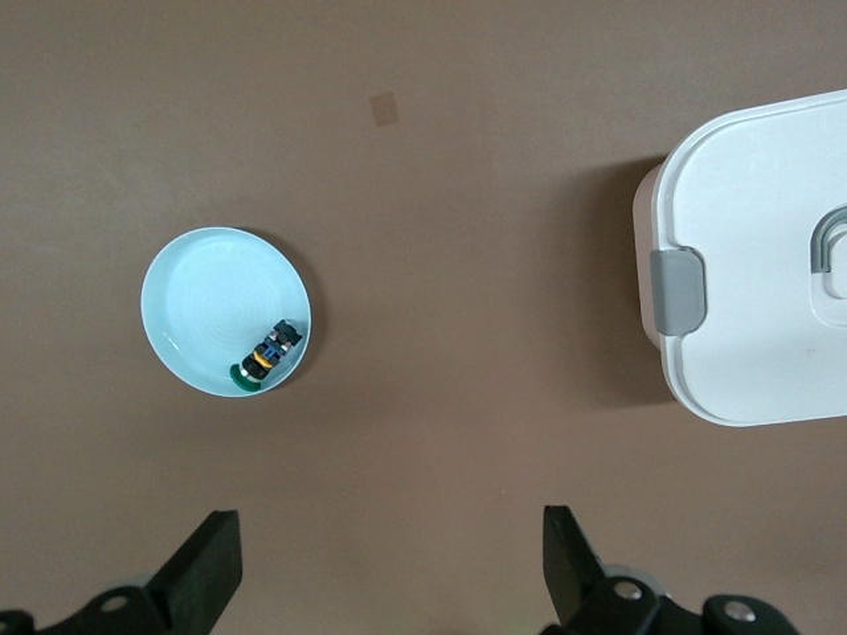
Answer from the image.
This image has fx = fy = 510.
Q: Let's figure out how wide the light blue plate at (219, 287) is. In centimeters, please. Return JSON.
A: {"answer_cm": 18.8}
